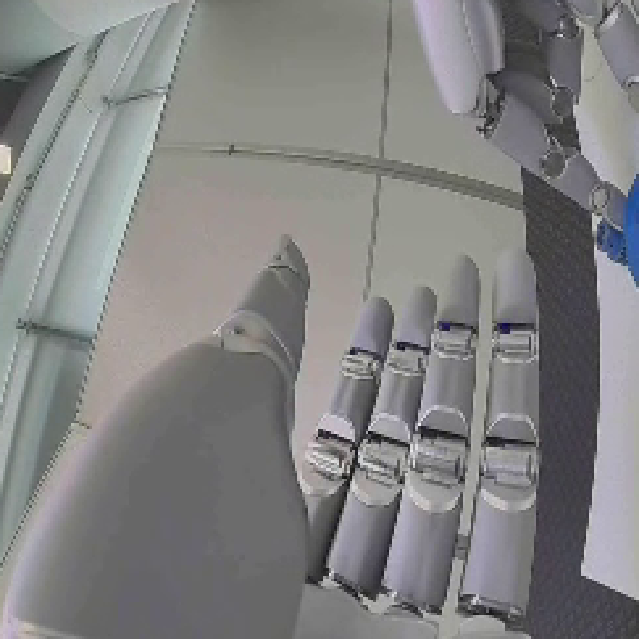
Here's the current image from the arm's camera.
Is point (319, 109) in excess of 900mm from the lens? Yep.
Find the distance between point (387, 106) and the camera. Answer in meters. 1.153m.
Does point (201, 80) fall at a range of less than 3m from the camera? Yep.
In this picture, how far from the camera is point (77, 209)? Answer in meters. 1.772m.
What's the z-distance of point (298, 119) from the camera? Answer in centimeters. 118.1cm.
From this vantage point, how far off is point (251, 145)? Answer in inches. 46.5in.
